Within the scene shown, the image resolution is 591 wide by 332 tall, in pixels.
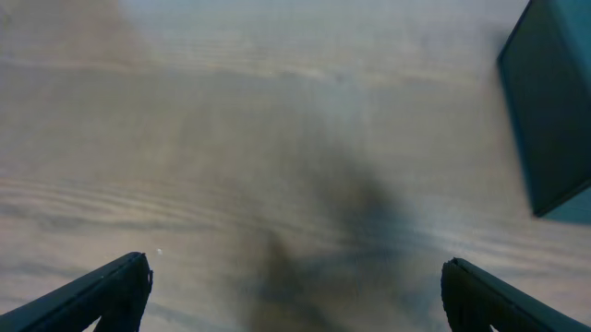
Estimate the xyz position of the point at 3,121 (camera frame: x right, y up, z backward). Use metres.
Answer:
(-0.335, 0.052, -0.337)

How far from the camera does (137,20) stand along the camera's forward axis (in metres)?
0.42

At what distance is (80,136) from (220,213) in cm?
19.0

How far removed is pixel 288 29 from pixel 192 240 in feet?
0.92

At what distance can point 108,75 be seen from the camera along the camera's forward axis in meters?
0.36

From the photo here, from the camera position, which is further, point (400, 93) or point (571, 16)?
point (400, 93)

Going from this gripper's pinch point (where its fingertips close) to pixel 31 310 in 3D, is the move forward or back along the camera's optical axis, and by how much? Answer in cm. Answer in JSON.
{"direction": "back", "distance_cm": 3.5}

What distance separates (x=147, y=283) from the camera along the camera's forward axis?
97mm

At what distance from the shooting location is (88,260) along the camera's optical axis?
0.24 metres

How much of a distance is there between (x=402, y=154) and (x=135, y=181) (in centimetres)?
24.3

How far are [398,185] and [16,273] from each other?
1.038 ft

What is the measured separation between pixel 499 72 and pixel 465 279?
298 mm

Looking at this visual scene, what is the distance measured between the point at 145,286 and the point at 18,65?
47.2cm

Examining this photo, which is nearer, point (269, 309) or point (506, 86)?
point (269, 309)

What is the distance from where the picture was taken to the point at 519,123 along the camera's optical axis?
0.26m

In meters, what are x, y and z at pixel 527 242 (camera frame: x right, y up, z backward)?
(0.165, -0.054, -0.213)

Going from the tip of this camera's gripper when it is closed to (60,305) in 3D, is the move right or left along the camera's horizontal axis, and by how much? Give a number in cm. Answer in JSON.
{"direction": "left", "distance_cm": 4.9}

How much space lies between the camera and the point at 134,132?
0.31 m

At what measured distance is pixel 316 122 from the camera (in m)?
0.29

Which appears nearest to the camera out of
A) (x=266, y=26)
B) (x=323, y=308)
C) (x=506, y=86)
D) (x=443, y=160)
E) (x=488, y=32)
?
(x=323, y=308)

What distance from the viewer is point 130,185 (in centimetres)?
27.3

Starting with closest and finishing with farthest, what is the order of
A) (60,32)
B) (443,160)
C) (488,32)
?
(443,160)
(488,32)
(60,32)

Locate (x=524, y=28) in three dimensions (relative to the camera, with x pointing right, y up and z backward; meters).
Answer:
(0.197, 0.121, -0.259)

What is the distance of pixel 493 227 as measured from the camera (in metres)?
0.22

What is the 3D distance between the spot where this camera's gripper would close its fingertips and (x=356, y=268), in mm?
134

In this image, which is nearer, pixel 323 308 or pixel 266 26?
pixel 323 308

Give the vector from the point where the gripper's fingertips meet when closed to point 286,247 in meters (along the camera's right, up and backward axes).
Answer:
(-0.008, -0.028, -0.134)
